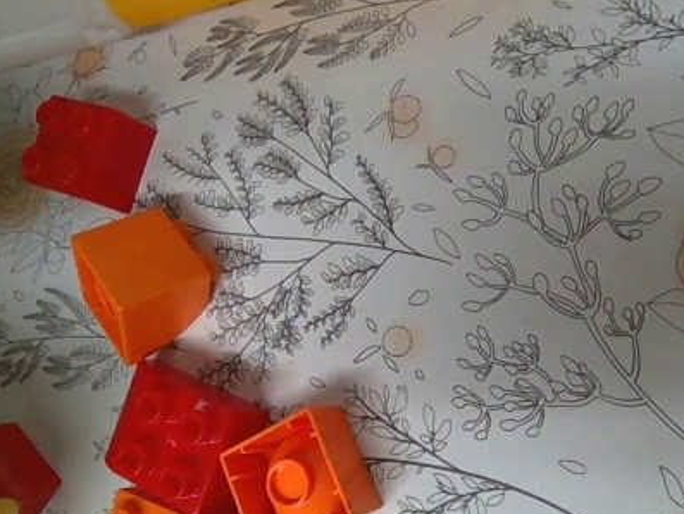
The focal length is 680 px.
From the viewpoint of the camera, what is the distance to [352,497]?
0.172m

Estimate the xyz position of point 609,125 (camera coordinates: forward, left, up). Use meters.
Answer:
(0.175, -0.072, 0.036)

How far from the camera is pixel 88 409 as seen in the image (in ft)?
0.780

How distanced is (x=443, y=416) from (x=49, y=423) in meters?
0.145

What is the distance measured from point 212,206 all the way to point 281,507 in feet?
0.332

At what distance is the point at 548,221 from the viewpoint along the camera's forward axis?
0.178 m

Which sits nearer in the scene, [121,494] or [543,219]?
[543,219]

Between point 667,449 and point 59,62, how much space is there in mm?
255

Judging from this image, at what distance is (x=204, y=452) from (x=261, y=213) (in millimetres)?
76

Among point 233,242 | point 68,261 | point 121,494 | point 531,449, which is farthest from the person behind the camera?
point 68,261

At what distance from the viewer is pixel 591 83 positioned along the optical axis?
0.590 ft

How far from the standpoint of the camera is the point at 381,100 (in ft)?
0.685

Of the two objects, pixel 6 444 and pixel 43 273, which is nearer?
pixel 6 444

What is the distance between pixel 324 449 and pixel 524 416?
0.053 m

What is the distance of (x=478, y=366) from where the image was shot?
17.9cm

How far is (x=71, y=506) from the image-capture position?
23.3 centimetres

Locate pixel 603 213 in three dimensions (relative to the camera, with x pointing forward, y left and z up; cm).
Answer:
(17.1, -6.9, 1.2)

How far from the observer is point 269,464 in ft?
0.626

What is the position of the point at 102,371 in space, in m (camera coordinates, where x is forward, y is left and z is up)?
(0.238, 0.081, -0.039)

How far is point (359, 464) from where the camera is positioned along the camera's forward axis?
18.4 cm

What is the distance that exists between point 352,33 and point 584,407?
13.5 centimetres

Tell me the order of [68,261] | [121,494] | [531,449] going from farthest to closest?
1. [68,261]
2. [121,494]
3. [531,449]

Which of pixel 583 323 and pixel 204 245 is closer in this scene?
pixel 583 323
